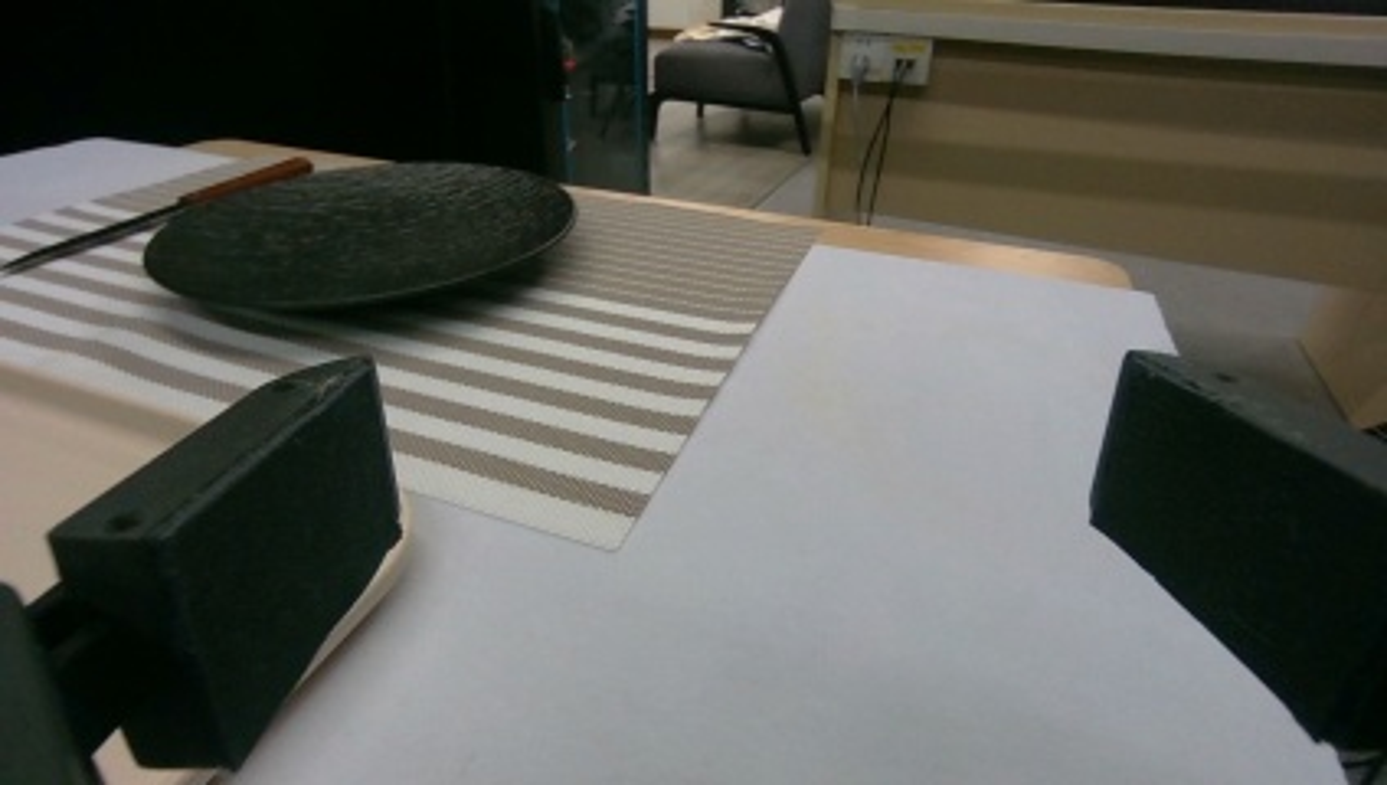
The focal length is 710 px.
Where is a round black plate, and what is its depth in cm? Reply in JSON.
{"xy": [345, 237], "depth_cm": 38.8}
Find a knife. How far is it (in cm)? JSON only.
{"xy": [50, 253], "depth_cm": 38.5}
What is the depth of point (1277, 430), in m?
0.070
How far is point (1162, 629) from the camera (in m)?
0.184
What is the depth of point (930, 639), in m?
0.182
